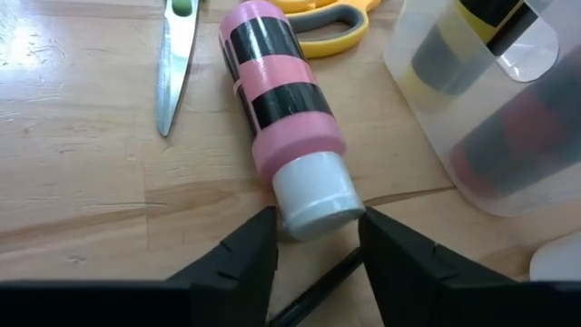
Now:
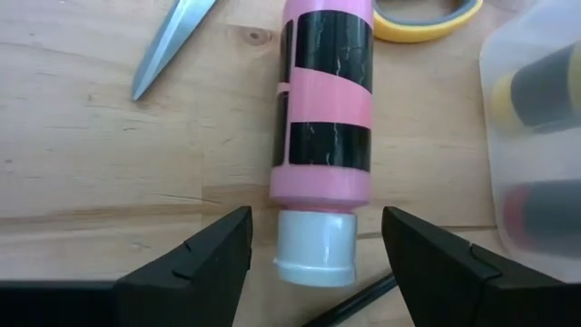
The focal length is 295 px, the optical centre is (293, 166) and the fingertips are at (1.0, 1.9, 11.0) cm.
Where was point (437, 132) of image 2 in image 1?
[367, 116]
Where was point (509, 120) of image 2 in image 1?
[424, 92]
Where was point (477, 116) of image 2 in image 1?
[400, 101]
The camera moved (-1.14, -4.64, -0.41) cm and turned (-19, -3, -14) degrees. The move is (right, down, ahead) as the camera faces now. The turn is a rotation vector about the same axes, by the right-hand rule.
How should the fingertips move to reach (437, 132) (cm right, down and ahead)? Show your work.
Match in image 1: (367, 116)
Lens distortion: small
With the camera's turn undone = (367, 116) rotated by (19, 3, 14) degrees = (417, 30)
Parallax in y = 30 − 132 = -102 px
Pixels from centre = 30 − 166 = -136 px
Depth = (focal length × move down − pixels from centre × move ahead) ÷ parallax = (295 × (-4.64) − (-136) × (-0.41)) ÷ (-102) = (-1368.8 − 55.76) ÷ (-102) = -1424.56 ÷ (-102) = 14.0 cm
Right of the camera = (x − centre x) × depth ÷ focal length = (437 − 293) × 14.0 ÷ 295 = 6.8 cm
Down from the camera = (y − centre y) × depth ÷ focal length = (132 − 166) × 14.0 ÷ 295 = -1.6 cm
Offset = (right, down, depth) − fingertips = (6.8, -1.6, 14.0) − (1.0, 1.9, 11.0) = (5.8, -3.5, 3.0) cm
Would closing now pinch that exact spot? no
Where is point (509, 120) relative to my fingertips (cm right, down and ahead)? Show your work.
Match in image 1: (424, 92)
Lens distortion: small
With the camera's turn undone = (424, 92) rotated by (19, 3, 14) degrees = (492, 16)
Parallax in y = 16 − 120 = -104 px
Pixels from centre = 16 − 166 = -150 px
Depth = (focal length × move down − pixels from centre × move ahead) ÷ parallax = (295 × (-4.64) − (-150) × (-0.41)) ÷ (-104) = (-1368.8 − 61.5) ÷ (-104) = -1430.3 ÷ (-104) = 13.8 cm
Right of the camera ≈ 10.3 cm
Down from the camera ≈ -2.2 cm
Offset = (right, down, depth) − fingertips = (10.3, -2.2, 13.8) − (1.0, 1.9, 11.0) = (9.3, -4.1, 2.8) cm
Would closing now pinch that exact spot? no
